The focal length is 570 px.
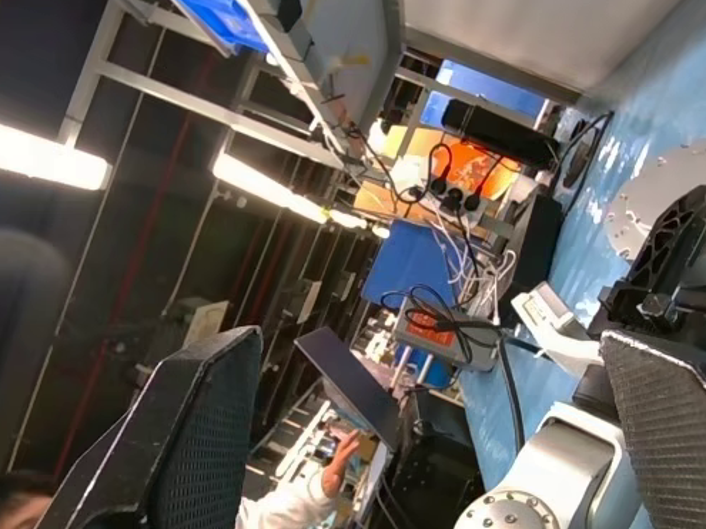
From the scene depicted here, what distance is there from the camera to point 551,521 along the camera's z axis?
234 millimetres

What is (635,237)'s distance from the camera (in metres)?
0.360

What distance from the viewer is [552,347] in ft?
1.062

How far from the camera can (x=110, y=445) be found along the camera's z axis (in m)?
0.066

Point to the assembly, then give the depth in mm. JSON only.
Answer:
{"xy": [699, 213], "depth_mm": 298}

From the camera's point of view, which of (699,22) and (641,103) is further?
(641,103)

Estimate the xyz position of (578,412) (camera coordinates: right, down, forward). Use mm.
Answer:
(113, 75, 274)

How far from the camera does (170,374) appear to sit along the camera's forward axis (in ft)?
0.249

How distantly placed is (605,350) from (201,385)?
0.072 meters

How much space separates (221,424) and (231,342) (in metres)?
0.015

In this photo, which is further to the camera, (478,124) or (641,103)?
(478,124)

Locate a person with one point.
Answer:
(267, 525)

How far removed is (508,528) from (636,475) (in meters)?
0.177

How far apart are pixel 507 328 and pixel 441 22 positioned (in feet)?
1.838

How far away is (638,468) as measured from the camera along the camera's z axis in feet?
0.285

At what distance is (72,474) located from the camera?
0.065 meters

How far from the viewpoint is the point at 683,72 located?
564 mm

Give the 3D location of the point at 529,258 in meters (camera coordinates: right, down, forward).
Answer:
(0.243, -0.006, 0.765)

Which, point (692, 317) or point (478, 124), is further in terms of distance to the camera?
point (478, 124)
